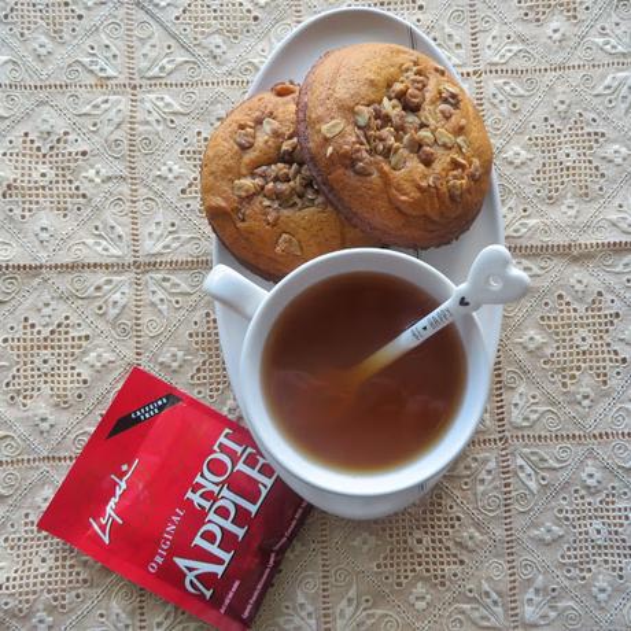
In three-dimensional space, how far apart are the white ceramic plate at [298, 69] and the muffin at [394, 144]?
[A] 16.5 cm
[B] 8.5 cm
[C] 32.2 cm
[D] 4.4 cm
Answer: B
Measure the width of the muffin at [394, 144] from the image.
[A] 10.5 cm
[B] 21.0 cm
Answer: A
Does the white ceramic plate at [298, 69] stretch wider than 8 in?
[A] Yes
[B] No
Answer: B
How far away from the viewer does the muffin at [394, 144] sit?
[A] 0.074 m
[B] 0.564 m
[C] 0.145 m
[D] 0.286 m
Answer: B
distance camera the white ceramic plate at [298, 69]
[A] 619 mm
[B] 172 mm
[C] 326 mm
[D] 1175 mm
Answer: A
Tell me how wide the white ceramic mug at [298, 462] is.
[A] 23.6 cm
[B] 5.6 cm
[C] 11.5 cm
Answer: C
